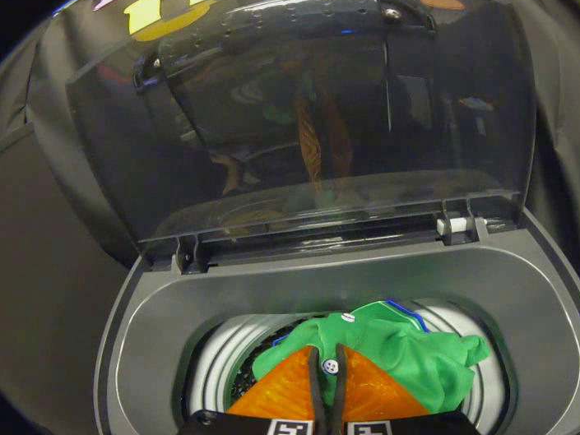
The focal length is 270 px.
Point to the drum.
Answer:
(213, 370)

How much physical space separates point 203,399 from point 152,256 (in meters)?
0.164

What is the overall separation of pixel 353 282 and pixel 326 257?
0.031m

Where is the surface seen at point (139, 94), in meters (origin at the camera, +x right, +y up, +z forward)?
(-0.113, 0.103, 0.152)

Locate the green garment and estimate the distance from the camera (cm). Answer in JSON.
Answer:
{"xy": [411, 354], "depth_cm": 11.4}

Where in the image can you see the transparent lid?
(303, 99)

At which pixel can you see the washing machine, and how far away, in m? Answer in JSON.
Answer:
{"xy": [542, 321], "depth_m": 0.105}

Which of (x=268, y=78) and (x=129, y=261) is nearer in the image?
(x=268, y=78)

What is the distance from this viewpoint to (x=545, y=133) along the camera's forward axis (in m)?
0.410

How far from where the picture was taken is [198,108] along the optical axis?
0.158 meters

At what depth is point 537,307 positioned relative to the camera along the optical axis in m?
0.113

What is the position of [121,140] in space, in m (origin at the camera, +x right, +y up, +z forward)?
(-0.137, 0.073, 0.176)

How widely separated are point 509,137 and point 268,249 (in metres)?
0.214

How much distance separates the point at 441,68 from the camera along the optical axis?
121 millimetres

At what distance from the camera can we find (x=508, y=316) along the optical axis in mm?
140

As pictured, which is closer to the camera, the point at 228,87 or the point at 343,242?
the point at 228,87

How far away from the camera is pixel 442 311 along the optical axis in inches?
7.41

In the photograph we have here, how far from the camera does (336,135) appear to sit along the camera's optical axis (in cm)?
16.2

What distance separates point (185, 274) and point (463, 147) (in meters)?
0.248

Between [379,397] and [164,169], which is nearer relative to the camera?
[379,397]

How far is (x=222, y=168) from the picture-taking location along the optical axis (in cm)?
18.6
